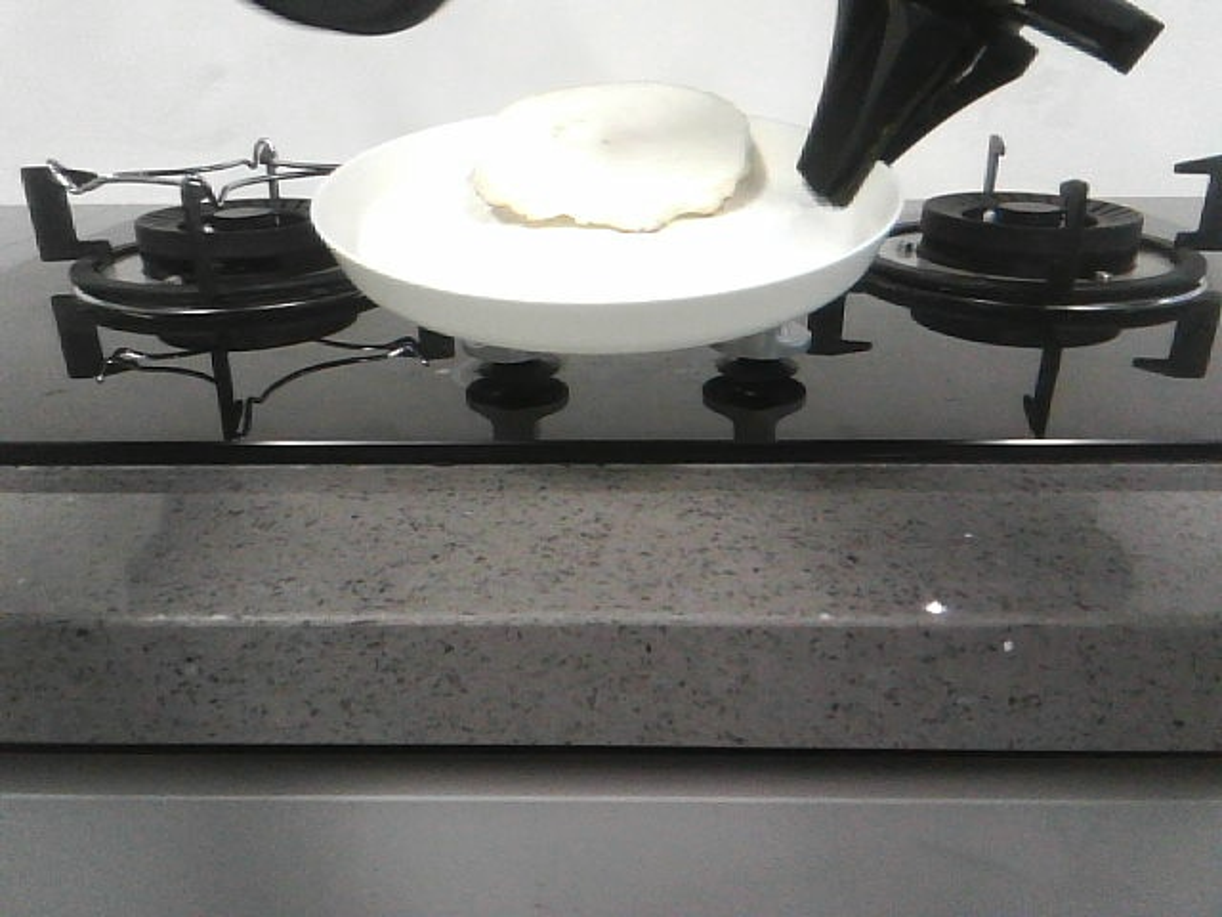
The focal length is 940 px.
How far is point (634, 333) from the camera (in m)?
0.234
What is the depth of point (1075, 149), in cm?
76.4
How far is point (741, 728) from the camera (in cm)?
24.2
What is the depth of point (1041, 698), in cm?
23.7
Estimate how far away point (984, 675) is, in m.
0.234
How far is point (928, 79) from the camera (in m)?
0.293
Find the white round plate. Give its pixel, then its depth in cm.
(400, 209), 33.9 cm
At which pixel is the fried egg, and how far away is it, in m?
(592, 157), 0.328 m
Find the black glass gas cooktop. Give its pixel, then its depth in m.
(909, 402), 0.486 m
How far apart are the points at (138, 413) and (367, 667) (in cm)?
74.0
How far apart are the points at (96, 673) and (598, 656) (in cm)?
12.8
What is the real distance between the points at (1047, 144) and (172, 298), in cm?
66.9
